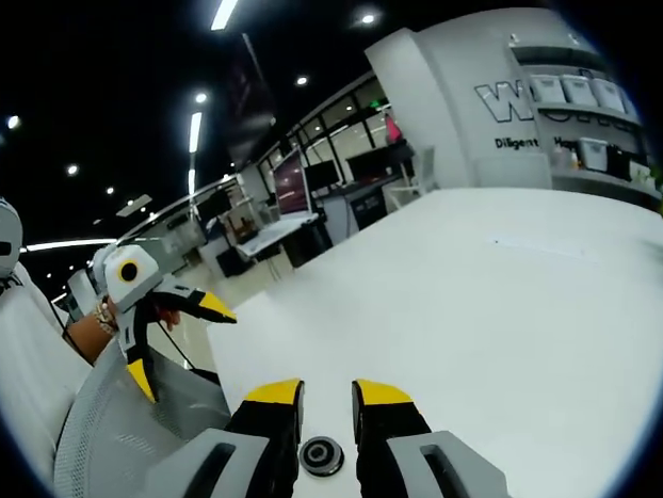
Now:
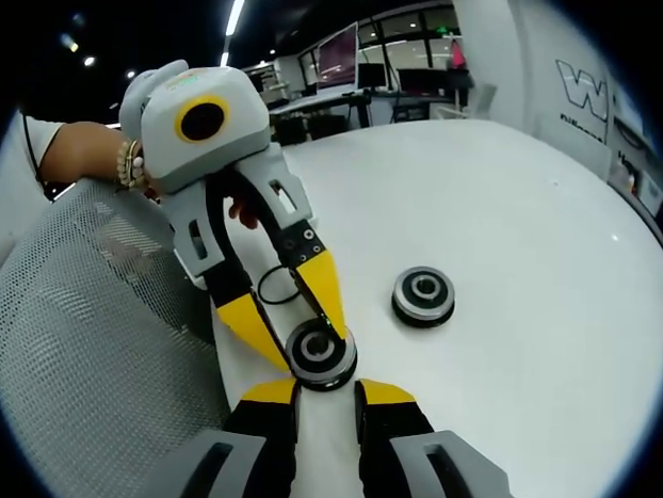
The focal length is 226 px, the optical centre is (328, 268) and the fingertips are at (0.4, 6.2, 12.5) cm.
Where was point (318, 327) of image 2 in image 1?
[317, 442]
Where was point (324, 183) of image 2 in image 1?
[299, 324]
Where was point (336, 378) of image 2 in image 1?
[330, 469]
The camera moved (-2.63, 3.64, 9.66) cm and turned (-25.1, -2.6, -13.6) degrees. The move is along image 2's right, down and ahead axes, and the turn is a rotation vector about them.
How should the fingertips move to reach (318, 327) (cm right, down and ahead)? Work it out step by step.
Match in image 1: (317, 442)
Lens distortion: too large to triangulate
Estimated depth ~ 13.1 cm
Right of the camera = (x - centre x) * depth / focal length = (318 - 328) * 13.1 / 226 = -0.6 cm
Down from the camera = (y - centre y) * depth / focal length = (327 - 268) * 13.1 / 226 = 3.4 cm
From the fingertips = (right, down, depth) - fingertips = (-0.6, 3.4, 13.1) - (0.4, 6.2, 12.5) = (-1.0, -2.8, 0.6) cm
Between the fingers? no
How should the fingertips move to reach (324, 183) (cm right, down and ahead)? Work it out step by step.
Match in image 1: (299, 324)
Lens distortion: too large to triangulate
Estimated depth ~ 30.4 cm
Right of the camera ~ -0.5 cm
Down from the camera ~ -12.0 cm
From the fingertips = (right, down, depth) - fingertips = (-0.5, -12.0, 30.4) - (0.4, 6.2, 12.5) = (-0.9, -18.2, 17.9) cm
Between the fingers? no
